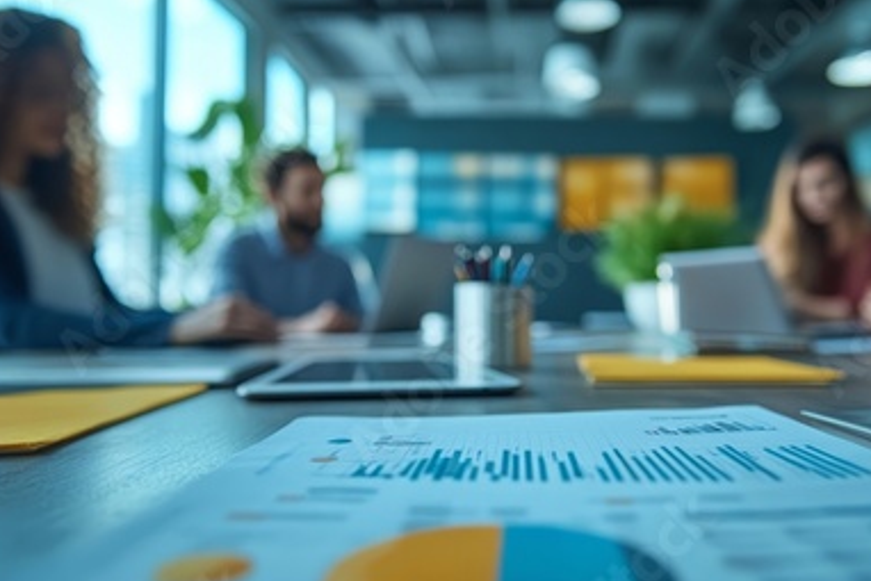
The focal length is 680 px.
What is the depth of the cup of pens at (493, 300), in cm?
69.9
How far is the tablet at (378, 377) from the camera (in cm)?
51.7
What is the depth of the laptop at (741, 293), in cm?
101.8
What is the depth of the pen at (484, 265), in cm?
69.5
